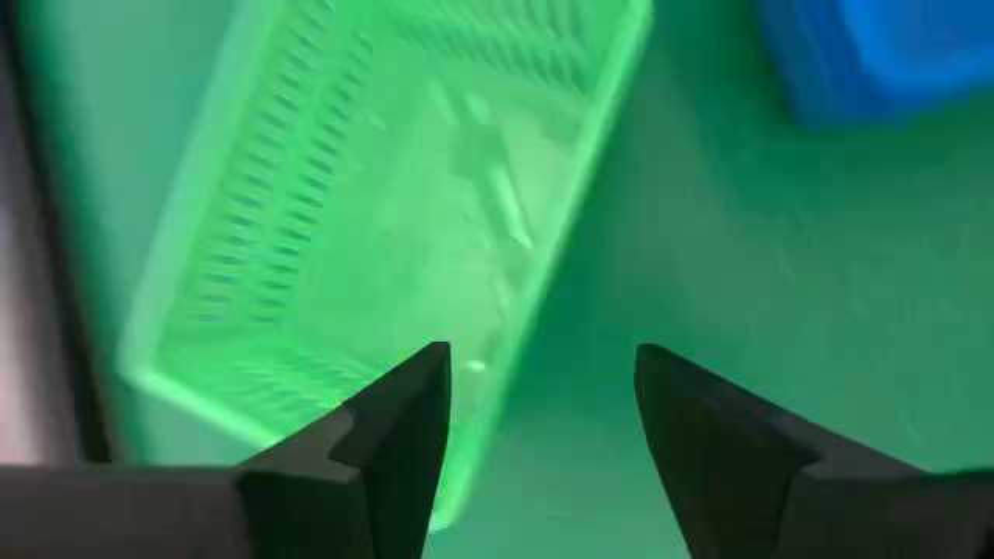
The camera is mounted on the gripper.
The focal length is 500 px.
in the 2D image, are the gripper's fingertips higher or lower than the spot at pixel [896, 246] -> lower
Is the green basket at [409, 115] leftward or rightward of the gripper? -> left
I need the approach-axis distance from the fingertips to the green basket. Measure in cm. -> 10.4 cm
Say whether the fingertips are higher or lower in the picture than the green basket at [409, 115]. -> lower
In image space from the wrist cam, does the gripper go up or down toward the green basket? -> up
